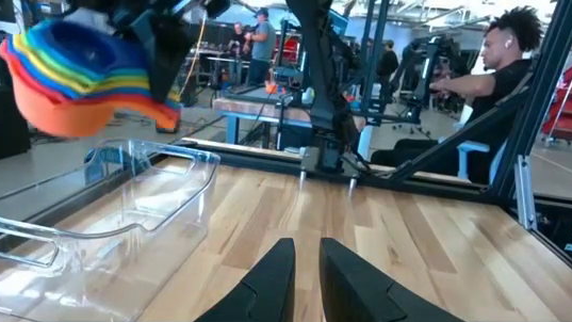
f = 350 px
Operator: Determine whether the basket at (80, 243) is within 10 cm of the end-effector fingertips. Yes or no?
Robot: no
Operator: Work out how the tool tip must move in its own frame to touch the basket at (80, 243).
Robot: left: 15.9 cm / down: 6.7 cm / forward: 13.3 cm
